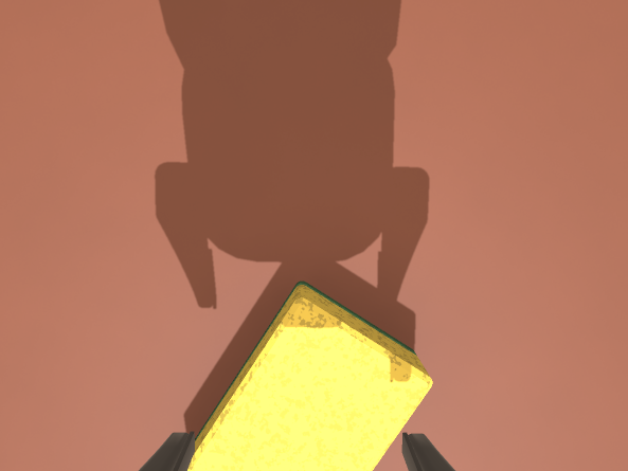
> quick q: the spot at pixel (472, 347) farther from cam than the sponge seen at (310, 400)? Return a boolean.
true
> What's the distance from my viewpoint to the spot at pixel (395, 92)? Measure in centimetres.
18.6
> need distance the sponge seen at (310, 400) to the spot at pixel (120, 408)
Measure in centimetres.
8.8
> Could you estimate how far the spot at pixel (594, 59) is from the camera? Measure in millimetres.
186
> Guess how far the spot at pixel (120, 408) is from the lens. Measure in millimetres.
200
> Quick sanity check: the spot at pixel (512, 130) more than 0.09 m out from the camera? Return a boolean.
true
